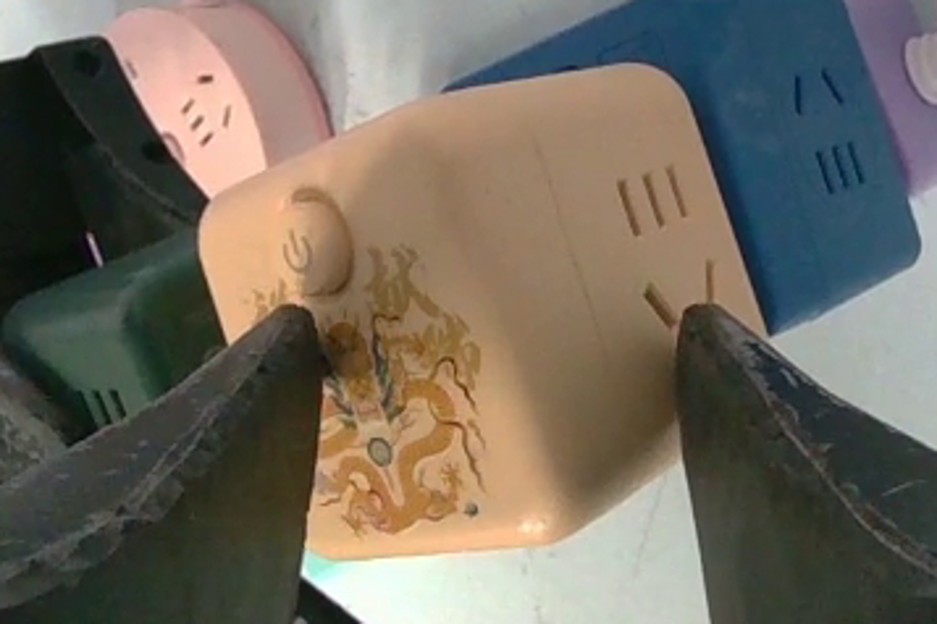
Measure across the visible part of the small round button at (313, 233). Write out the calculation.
Real size ≈ 1.3 cm
Edge pixels: (313, 192), (313, 294)
Size in the image = 294 − 192 = 102 px
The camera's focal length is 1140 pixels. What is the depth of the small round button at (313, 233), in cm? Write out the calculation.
Depth = focal length × real size / size in the image = 1140 × 1.3 / 102 = 14.5 cm
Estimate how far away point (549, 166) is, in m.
0.144
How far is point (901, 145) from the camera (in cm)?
22.5
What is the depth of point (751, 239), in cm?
17.7
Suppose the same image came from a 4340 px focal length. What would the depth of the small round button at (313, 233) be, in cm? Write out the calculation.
Depth = focal length × real size / size in the image = 4340 × 1.3 / 102 = 55.3 cm
